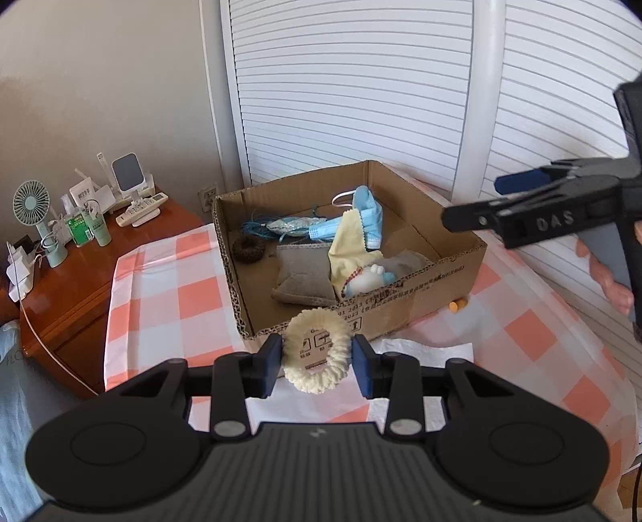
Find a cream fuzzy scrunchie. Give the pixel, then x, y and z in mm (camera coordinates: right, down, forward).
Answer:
(317, 357), at (1, 80, 260)

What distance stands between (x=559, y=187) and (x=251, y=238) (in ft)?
1.096

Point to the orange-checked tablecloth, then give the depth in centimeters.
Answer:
(161,289), 35.2 centimeters

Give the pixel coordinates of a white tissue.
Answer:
(425,353)

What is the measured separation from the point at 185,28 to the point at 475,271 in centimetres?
95.4

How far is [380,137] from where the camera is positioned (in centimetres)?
56.4

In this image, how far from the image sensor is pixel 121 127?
25.40 inches

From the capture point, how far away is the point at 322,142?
2.255 feet

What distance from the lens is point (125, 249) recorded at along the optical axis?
515mm

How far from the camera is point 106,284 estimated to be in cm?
44.3

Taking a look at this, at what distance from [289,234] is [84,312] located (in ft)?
1.330

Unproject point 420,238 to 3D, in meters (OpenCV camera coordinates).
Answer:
(0.133, -0.039, 0.368)

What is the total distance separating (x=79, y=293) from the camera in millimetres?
427

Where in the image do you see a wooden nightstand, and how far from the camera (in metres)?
(80, 273), 0.466 metres

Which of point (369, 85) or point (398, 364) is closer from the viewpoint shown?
point (398, 364)

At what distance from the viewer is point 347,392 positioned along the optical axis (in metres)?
0.249

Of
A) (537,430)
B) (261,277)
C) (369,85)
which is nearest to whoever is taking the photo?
(537,430)

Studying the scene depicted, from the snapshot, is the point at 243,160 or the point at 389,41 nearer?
the point at 389,41

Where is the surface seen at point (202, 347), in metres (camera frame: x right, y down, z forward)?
(-0.119, 0.083, 0.289)

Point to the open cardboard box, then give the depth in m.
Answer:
[437, 277], 0.257 m

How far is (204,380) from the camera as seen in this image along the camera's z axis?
0.088m

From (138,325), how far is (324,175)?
0.322 m
